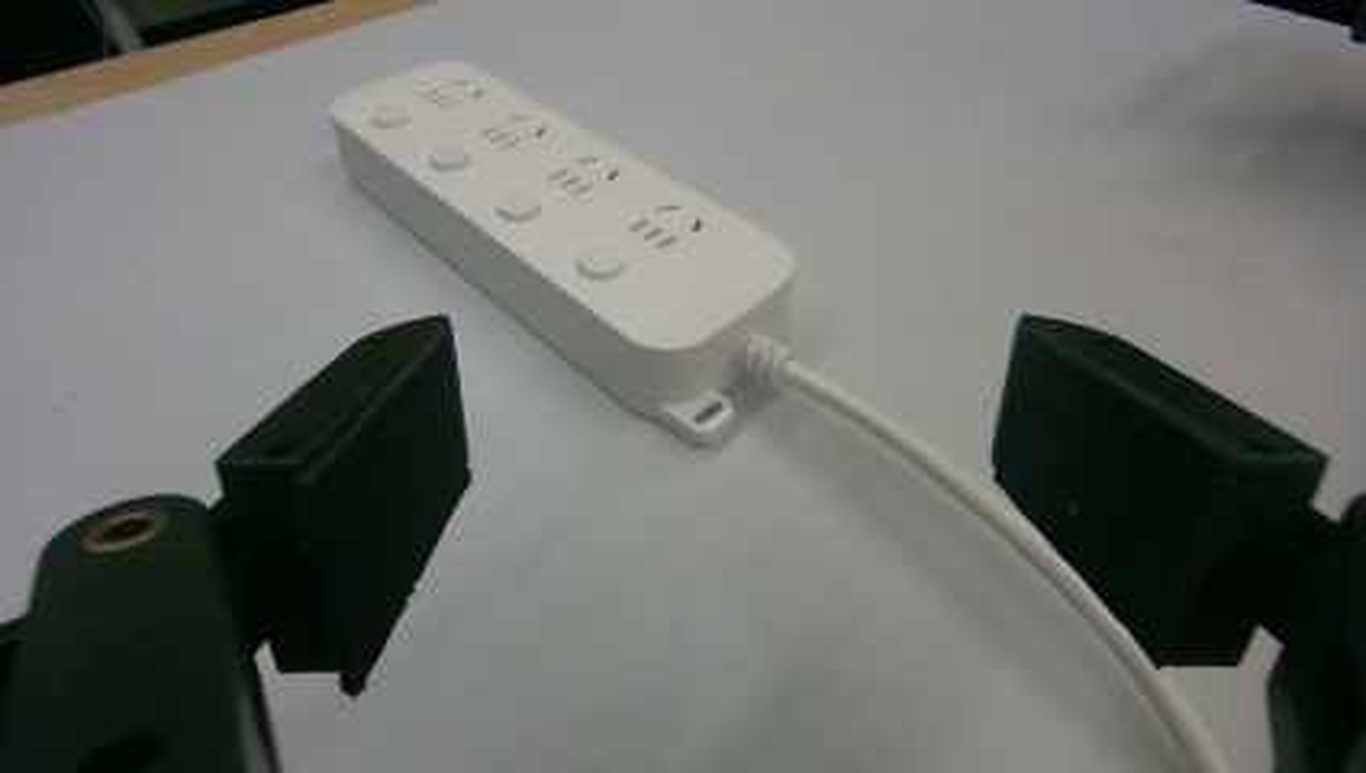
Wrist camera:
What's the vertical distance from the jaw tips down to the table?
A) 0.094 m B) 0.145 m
A
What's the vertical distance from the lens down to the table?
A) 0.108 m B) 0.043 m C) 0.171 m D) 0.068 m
C
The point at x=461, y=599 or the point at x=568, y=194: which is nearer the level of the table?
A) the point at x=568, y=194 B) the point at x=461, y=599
B
